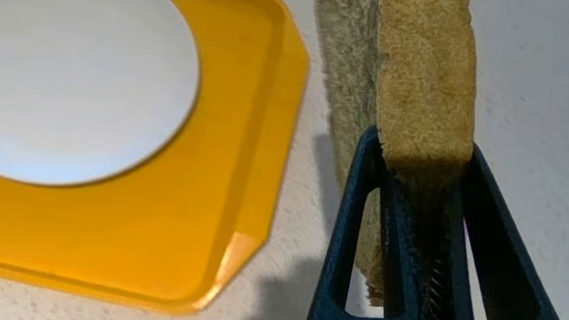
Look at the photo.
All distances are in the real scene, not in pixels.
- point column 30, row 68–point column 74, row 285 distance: 17.5 centimetres.
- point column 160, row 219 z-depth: 47.8 centimetres.
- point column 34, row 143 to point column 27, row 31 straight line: 9.7 centimetres.
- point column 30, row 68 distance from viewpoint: 49.3 centimetres.
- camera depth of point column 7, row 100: 48.0 centimetres.
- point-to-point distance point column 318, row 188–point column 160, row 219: 13.0 centimetres.
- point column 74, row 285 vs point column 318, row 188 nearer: Point column 74, row 285.
